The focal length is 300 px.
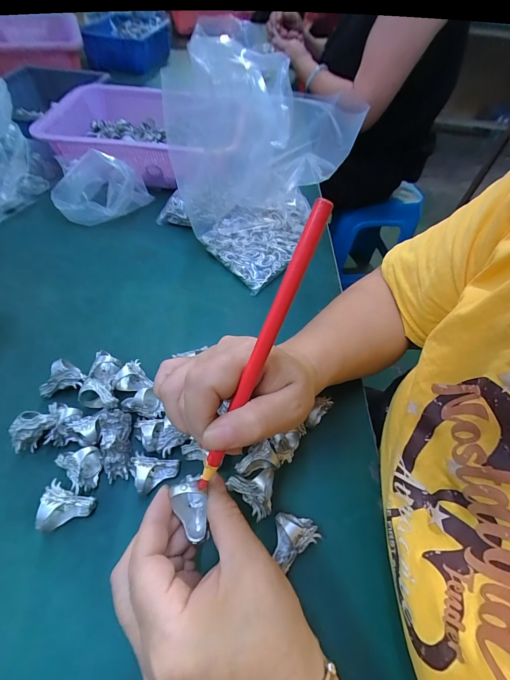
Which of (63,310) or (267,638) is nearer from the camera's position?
(267,638)

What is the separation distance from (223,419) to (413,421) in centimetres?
14.5

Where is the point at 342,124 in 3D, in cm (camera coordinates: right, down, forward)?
(8.5, -20.9, 29.4)

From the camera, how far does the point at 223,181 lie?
0.435 metres

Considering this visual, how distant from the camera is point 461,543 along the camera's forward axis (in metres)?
0.171

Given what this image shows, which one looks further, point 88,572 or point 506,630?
point 88,572

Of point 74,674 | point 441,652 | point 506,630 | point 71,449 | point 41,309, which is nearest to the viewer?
point 506,630

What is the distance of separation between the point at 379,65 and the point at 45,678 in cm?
89.5

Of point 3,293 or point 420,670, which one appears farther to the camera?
point 3,293

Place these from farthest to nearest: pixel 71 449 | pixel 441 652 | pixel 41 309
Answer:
pixel 41 309, pixel 71 449, pixel 441 652

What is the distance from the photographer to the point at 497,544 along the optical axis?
157 millimetres

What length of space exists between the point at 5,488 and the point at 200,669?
21.8 centimetres

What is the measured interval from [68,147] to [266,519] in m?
0.562

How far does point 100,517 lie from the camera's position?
237 millimetres

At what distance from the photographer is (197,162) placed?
16.70 inches

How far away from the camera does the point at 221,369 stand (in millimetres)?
159

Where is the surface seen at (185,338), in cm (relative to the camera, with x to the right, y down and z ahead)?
(-8.0, -0.2, 34.8)

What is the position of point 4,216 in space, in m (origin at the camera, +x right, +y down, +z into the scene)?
(-0.375, -0.184, 0.454)

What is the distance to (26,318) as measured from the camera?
35.2 cm

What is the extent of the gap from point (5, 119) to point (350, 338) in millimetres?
576

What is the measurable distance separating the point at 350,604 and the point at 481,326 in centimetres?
21.3

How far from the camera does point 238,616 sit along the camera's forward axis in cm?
14.2

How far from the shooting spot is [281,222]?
1.381 feet
